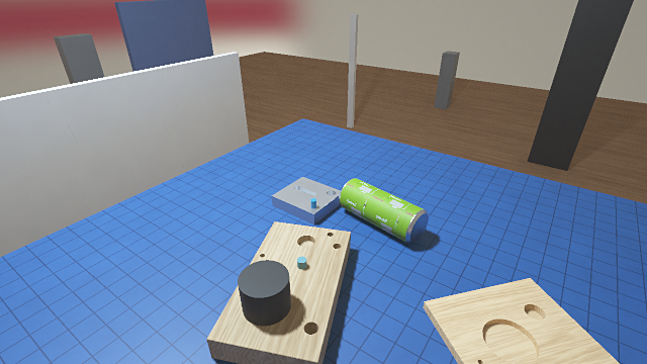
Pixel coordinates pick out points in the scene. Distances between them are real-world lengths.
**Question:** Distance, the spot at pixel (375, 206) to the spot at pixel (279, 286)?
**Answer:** 8.5 inches

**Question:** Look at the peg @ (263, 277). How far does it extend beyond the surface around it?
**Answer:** 1.6 inches

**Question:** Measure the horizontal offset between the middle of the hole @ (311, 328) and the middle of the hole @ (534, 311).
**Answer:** 9.8 inches

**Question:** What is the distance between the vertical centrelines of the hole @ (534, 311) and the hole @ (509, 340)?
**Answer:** 2.2 inches

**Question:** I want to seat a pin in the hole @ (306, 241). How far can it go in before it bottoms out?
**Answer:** 0.4 inches

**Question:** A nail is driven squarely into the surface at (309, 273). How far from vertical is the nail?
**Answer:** 1°

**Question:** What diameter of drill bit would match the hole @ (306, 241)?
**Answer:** 0.9 inches

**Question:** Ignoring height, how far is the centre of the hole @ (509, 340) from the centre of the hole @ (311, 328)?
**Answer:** 8.0 inches

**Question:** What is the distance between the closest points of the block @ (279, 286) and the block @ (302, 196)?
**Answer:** 1.6 inches

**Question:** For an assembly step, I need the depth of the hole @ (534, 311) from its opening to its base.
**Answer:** 0.3 inches

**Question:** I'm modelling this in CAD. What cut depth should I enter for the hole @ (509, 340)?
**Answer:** 0.3 inches

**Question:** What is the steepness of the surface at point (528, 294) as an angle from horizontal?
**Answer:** 0°

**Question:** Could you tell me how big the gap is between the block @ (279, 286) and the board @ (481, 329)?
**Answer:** 3.9 inches

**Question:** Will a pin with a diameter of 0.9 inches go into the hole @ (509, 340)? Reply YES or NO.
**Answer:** YES

